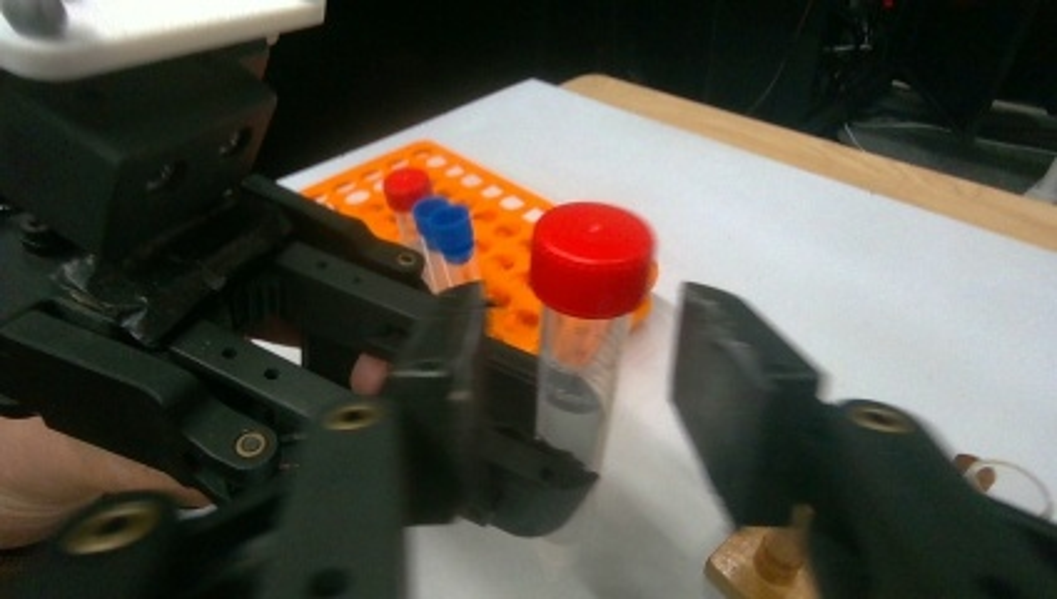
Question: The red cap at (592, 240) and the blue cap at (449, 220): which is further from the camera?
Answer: the blue cap

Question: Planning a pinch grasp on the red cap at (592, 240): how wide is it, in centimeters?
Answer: 1.6 cm

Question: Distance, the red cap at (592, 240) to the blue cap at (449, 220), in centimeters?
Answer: 14.6 cm

